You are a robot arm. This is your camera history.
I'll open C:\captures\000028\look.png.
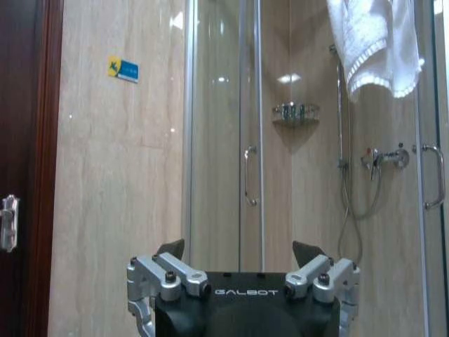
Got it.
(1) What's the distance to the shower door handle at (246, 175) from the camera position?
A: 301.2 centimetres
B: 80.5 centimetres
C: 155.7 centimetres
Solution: B
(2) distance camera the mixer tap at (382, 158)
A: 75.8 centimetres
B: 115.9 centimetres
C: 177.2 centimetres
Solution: B
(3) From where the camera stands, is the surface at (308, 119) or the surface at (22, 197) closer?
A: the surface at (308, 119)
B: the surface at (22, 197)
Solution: B
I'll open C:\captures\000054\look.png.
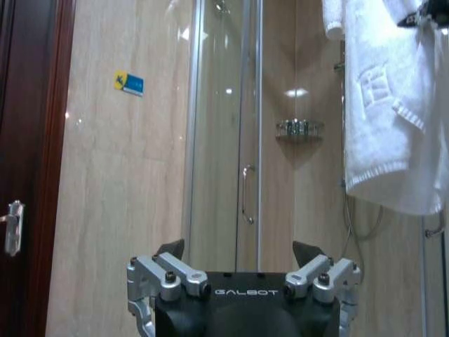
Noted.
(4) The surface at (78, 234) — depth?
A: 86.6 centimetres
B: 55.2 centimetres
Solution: A
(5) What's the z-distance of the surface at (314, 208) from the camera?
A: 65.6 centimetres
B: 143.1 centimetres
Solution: B
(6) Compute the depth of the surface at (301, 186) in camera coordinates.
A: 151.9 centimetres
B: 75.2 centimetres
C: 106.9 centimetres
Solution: A
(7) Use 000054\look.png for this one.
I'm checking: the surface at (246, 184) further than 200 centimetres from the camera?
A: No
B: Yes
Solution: A
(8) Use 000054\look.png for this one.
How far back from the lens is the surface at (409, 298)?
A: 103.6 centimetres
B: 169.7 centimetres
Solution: A
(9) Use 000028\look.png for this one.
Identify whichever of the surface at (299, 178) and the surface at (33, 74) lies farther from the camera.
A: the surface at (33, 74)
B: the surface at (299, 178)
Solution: B
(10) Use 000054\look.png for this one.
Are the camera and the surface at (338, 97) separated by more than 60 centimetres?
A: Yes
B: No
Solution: A
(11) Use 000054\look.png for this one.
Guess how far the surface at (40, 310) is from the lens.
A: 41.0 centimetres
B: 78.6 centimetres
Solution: B
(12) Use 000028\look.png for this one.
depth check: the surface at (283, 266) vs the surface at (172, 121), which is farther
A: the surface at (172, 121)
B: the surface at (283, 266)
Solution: B
